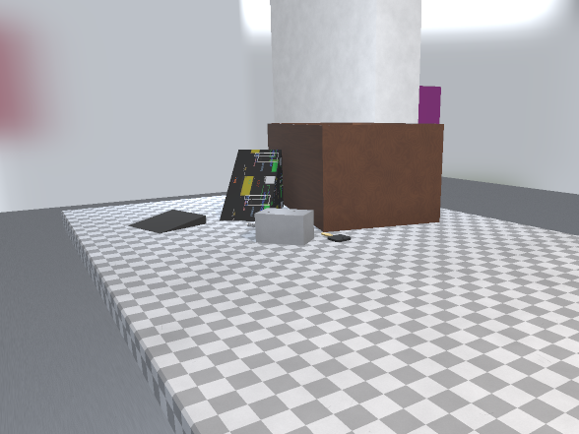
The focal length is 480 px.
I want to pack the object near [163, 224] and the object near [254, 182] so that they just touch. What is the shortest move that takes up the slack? 0.026 m
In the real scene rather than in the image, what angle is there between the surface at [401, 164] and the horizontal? 90°
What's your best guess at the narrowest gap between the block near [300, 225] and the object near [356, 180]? 0.037 m
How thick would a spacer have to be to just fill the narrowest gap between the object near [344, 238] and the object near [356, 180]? 0.011 m
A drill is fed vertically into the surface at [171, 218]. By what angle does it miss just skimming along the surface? 81°
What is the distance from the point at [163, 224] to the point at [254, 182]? 0.168 m
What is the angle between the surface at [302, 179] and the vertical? 0°
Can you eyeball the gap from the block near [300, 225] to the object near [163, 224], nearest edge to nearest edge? 0.133 m
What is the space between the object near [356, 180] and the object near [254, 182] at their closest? 0.006 m
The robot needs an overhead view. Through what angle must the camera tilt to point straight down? 79°
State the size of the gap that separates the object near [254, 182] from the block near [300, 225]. 0.095 m
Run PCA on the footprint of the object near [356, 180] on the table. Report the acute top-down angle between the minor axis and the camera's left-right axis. 14°
